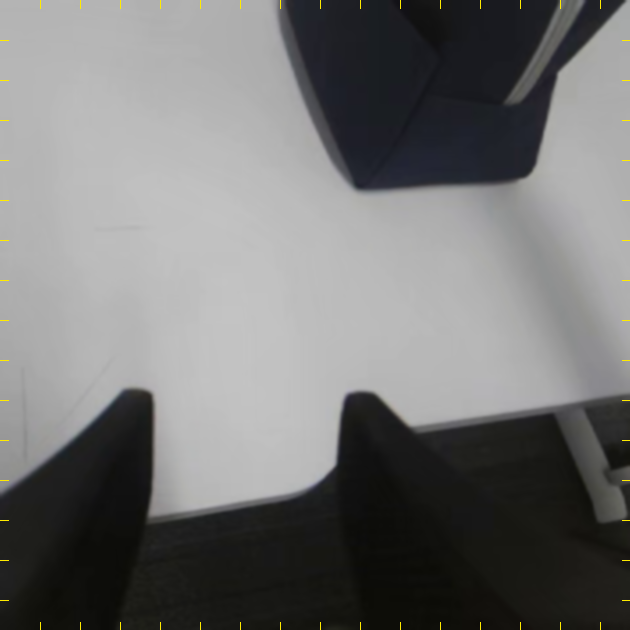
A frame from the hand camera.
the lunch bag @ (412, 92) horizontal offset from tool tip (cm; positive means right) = 9.7
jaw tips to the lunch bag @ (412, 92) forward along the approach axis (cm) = 30.0
